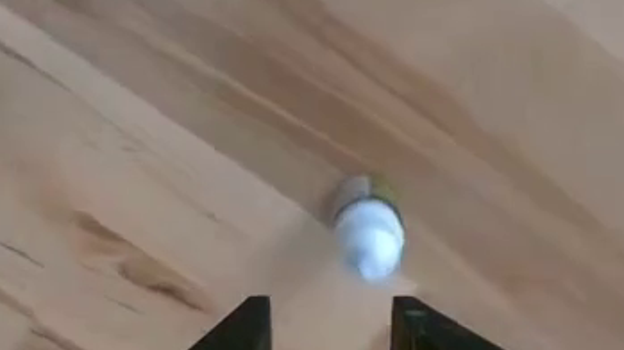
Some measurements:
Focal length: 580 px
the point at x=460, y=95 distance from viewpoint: 0.172 m
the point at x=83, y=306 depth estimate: 0.196 m
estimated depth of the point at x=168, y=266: 0.190 m
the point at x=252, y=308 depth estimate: 0.097 m
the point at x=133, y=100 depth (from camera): 0.177 m
